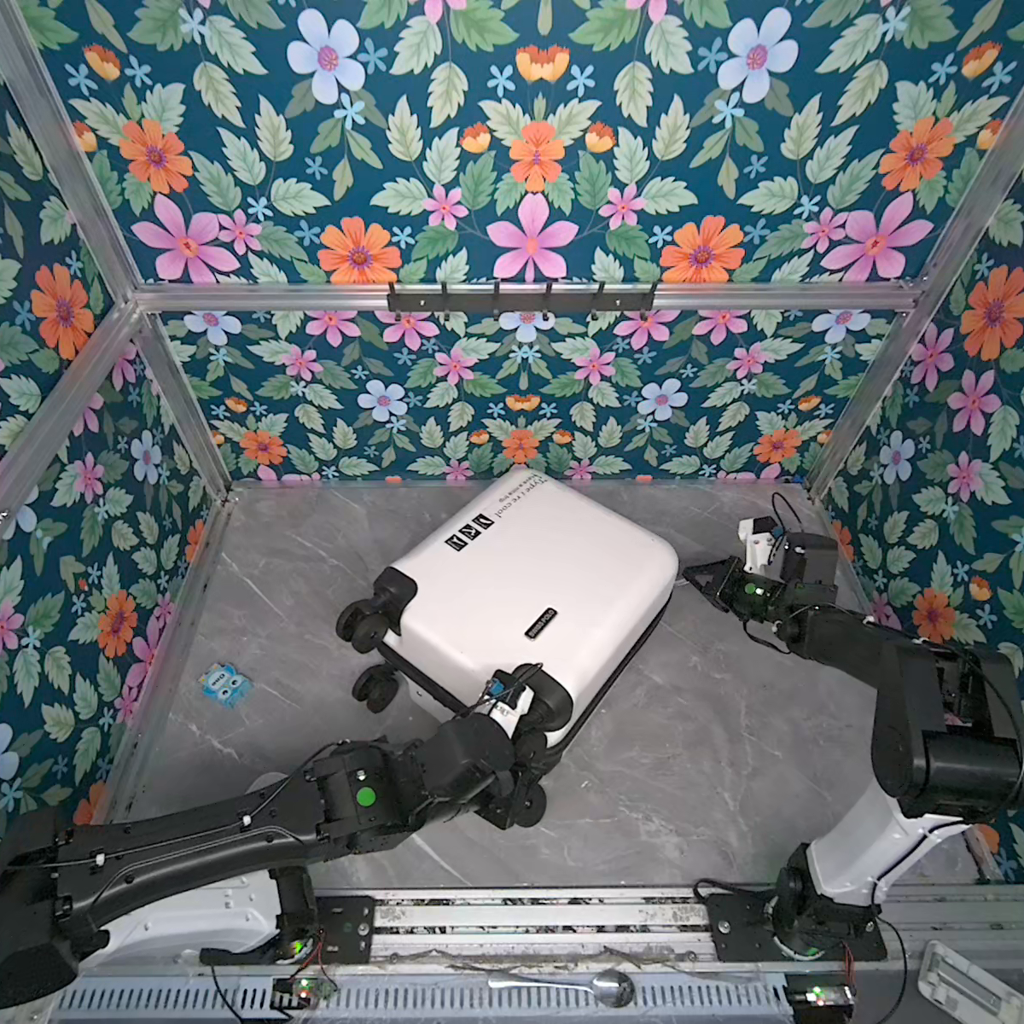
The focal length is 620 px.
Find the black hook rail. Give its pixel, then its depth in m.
(430, 298), 0.929 m
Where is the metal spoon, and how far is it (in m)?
(615, 988), 0.687 m
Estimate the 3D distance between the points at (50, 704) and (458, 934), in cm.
59.7
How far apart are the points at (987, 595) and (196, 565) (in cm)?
126.4
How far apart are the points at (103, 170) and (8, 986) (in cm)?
90.2
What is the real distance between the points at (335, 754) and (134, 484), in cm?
68.4
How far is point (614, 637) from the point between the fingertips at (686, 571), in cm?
23.8
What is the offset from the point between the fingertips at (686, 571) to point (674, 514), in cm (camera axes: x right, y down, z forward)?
4.9, -9.8, 22.5
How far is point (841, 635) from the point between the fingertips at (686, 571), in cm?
31.8
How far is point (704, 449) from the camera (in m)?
1.21
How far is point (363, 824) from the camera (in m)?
0.50
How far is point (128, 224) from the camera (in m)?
0.87
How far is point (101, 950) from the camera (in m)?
0.47
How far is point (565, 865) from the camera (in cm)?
80.3
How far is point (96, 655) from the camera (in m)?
0.90
